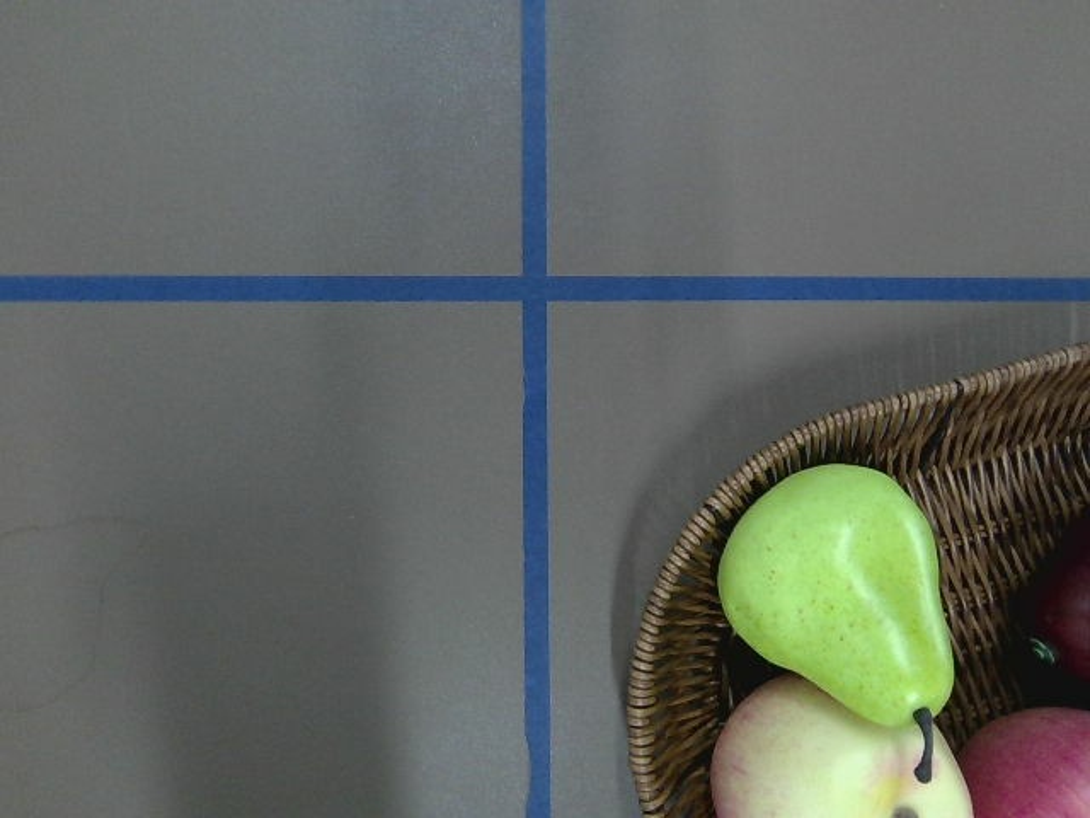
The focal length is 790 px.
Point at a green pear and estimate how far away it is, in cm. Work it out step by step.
Location: (830, 561)
Endpoints: (809, 678), (927, 522)
Span in pixels = √((927 - 809)² + (678 - 522)²) = 196 px
True span ≈ 6.8 cm
Depth = focal length · true span / span in pixels = 790 · 6.8 / 196 = 27.4 cm
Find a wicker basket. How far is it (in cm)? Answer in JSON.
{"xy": [990, 447], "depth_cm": 32.0}
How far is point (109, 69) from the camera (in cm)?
30.8
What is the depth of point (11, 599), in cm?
30.1
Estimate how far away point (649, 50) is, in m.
0.32
